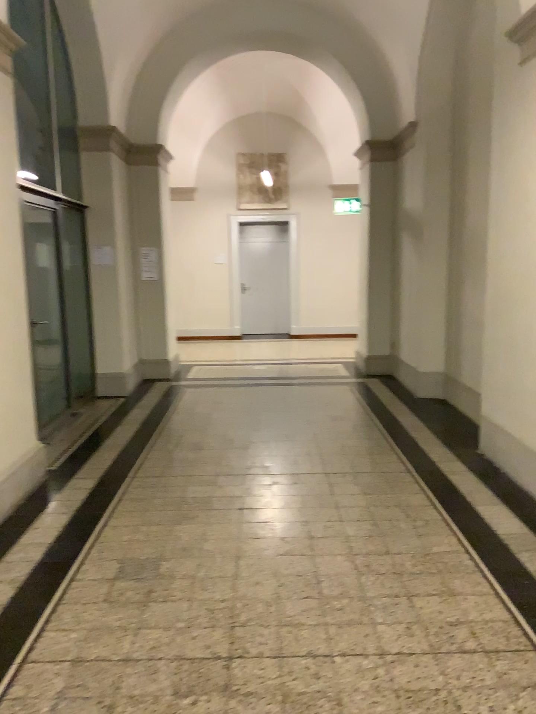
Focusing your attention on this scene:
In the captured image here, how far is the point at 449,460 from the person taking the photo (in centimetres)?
447

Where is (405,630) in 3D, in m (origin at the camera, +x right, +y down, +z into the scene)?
(0.58, 1.18, 2.48)

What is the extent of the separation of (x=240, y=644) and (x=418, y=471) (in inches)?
88.7

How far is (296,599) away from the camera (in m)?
2.71

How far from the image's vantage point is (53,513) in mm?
3705

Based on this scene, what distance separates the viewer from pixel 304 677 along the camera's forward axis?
2.21 m

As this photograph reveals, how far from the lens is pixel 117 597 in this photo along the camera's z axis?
2.75 metres

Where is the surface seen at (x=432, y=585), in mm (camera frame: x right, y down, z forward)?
(786, 1123, 2811)

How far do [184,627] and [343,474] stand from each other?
1.98m

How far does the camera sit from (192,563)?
9.99 ft

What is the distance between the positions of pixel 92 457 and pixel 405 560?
2707 millimetres

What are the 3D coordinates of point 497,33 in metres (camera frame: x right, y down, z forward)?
(1.68, -2.30, 4.32)

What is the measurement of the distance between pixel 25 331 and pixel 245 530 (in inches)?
75.1

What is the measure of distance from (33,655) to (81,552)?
81cm

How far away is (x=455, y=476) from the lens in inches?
162

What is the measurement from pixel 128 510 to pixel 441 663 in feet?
6.90

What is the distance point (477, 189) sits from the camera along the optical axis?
15.2 feet

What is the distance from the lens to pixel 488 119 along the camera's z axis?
4418 millimetres
